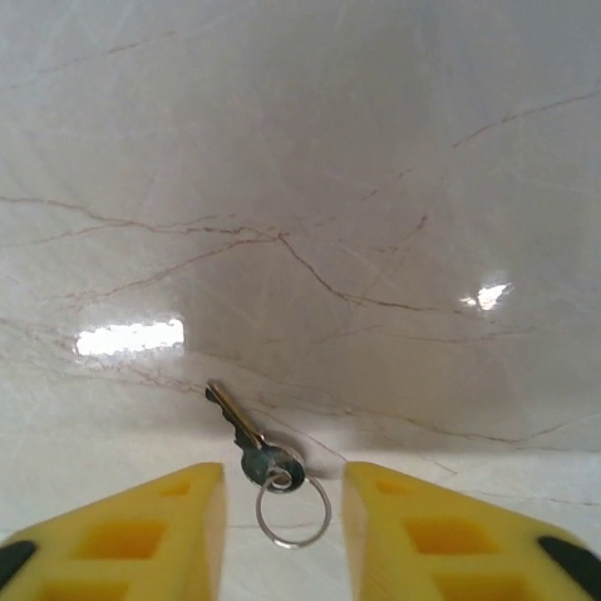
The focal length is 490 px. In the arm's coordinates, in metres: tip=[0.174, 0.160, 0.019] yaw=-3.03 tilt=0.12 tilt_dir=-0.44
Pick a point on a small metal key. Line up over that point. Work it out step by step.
Small metal key: at (265, 459)
Where the gripper would land: (287, 448)
Gap right in the image ≈ -0.004 m
Gap up in the image ≈ -0.003 m
Image right, in the arm's axes = (cos(yaw), sin(yaw)) = (cos(-3.03), sin(-3.03)) = (-0.994, -0.111)
Image up, in the arm's axes = (-sin(yaw), cos(yaw)) = (0.111, -0.994)
Move = gap right × image right + gap up × image up = -0.004 × (-0.994, -0.111) + (-0.003) × (0.111, -0.994) = (0.004, 0.003) m
Goal = tip + move = (0.174, 0.160) + (0.004, 0.003) = (0.178, 0.163) m
Length of the move = √(0.004² + 0.003²) = 0.005 m
Already lined up (within 0.02 m)? 0.005 < 0.02, so yes
